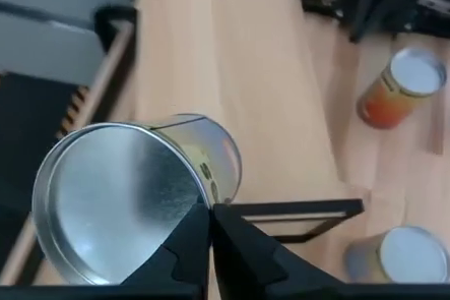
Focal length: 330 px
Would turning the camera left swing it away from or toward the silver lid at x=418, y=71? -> away from
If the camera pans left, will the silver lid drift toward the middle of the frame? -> no
